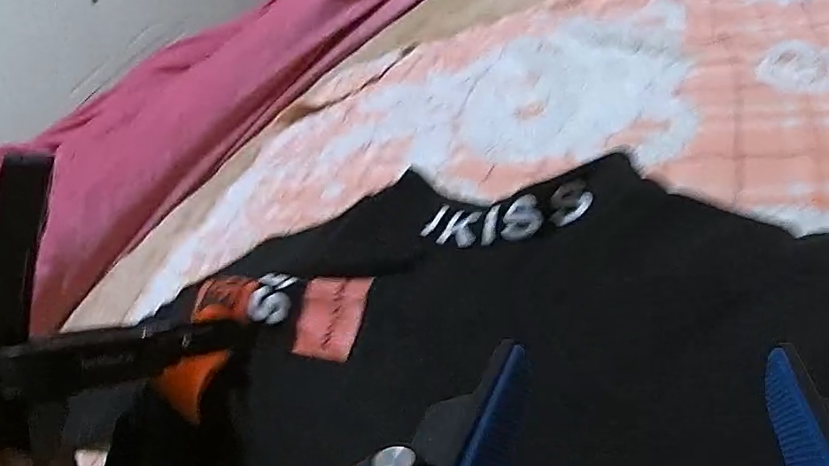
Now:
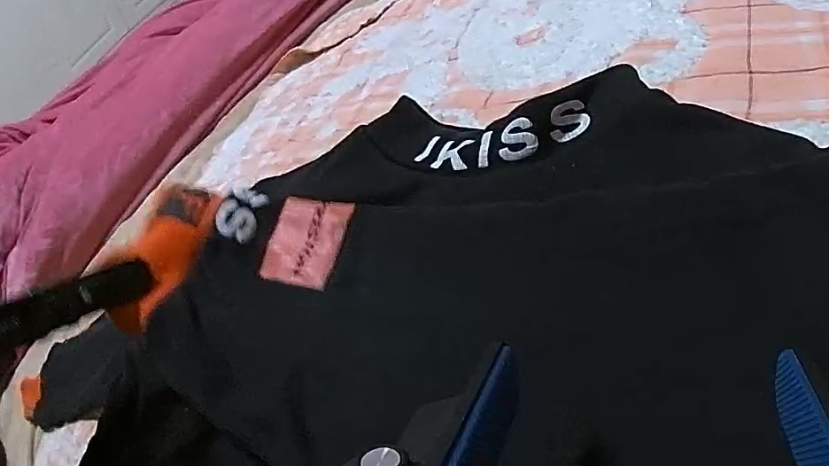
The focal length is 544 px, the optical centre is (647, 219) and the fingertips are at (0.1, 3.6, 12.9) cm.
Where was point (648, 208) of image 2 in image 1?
[641, 291]
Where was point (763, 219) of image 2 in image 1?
[744, 303]
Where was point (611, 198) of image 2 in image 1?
[607, 279]
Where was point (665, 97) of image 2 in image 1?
[658, 184]
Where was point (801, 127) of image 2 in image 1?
[784, 211]
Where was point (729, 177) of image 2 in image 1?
[716, 259]
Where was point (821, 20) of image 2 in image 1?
[806, 103]
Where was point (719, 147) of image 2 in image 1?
[707, 231]
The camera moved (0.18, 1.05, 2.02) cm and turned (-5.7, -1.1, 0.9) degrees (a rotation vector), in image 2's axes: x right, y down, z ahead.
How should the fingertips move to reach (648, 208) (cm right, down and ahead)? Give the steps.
In image 1: (641, 291)
Lens distortion: small
Without the rotation = (641, 291) rotated by (5.7, 1.1, -0.9) degrees = (652, 236)
Parallax in y = 236 - 208 = 28 px
Pixels from centre = 236 - 219 = 17 px
Depth = (focal length * move down - pixels from centre * move ahead) / parallax = (544 * 1.05 - 17 * 2.02) / 28 = (571.2 - 34.34) / 28 = 536.86 / 28 = 19.2 cm
Right of the camera = (x - centre x) * depth / focal length = (648 - 647) * 19.2 / 544 = 0.0 cm
Down from the camera = (y - centre y) * depth / focal length = (208 - 219) * 19.2 / 544 = -0.4 cm
Offset = (right, down, depth) - fingertips = (0.0, -0.4, 19.2) - (0.1, 3.6, 12.9) = (-0.1, -4.0, 6.3) cm
Between the fingers? no
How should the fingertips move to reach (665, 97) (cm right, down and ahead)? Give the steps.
In image 1: (658, 184)
Lens distortion: too large to triangulate
Depth by eye ~ 22.4 cm
Right of the camera = (x - centre x) * depth / focal length = (665 - 647) * 22.4 / 544 = 0.7 cm
Down from the camera = (y - centre y) * depth / focal length = (97 - 219) * 22.4 / 544 = -5.0 cm
Offset = (right, down, depth) - fingertips = (0.7, -5.0, 22.4) - (0.1, 3.6, 12.9) = (0.6, -8.6, 9.5) cm
Between the fingers? no
